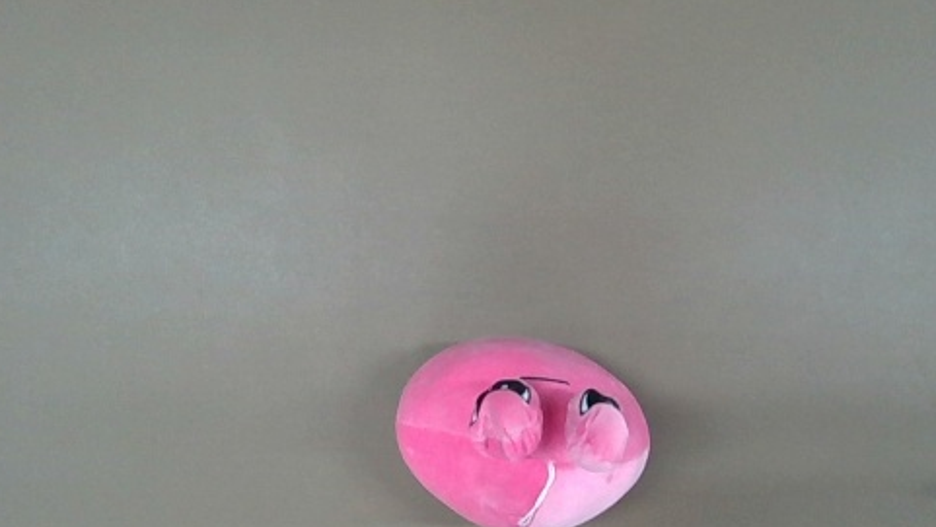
Operator: Find the true width of the toy located at x=518, y=430. Report lengths in m. Digits only.
Robot: 0.174
Operator: How far away does the toy located at x=518, y=430 sit from the point where this was shot? Report lengths in m. Digits only.
Robot: 0.462
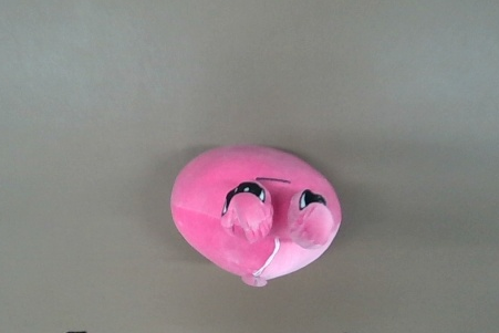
Operator: How far away does the toy sit from the point where this was shot? Report lengths in m. Digits only.
Robot: 0.363
